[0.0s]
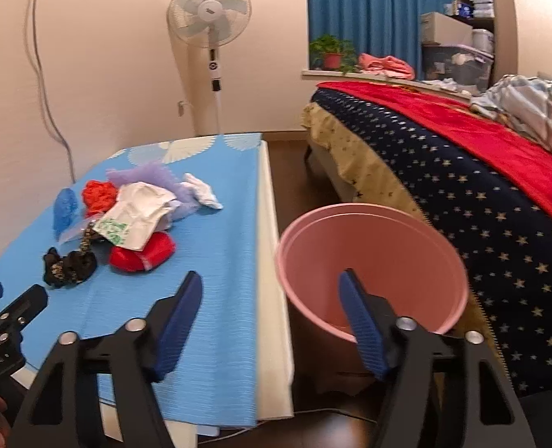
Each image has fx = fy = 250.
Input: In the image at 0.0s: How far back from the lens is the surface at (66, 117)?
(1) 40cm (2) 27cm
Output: 1
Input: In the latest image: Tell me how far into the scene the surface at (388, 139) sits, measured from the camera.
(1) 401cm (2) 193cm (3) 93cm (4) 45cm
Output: 4
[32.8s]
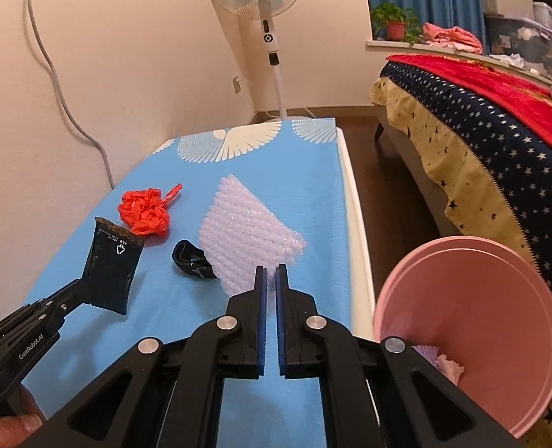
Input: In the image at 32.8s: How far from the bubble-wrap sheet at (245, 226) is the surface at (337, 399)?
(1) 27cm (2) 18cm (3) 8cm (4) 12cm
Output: 4
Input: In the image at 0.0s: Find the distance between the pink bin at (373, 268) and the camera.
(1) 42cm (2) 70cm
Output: 1
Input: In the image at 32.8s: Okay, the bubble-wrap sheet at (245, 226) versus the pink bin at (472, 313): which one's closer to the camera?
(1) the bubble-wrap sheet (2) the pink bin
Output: 1
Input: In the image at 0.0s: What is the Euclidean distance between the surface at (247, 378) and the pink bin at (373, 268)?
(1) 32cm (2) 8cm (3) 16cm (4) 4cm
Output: 1
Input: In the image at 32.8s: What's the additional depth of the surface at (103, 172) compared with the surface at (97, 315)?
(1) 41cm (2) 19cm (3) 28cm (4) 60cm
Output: 2
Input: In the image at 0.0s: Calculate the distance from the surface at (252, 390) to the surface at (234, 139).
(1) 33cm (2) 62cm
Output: 2
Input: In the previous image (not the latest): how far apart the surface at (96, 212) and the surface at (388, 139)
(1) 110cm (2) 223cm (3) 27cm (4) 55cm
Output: 4
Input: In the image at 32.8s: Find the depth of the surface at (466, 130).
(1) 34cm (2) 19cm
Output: 1
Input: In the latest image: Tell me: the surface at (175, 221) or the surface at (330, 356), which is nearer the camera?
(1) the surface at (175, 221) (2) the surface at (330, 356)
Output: 2
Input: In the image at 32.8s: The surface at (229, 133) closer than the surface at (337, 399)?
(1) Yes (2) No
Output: 2
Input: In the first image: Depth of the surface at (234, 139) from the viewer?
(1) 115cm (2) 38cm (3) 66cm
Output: 3
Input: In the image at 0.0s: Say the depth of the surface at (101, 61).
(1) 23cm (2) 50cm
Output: 2
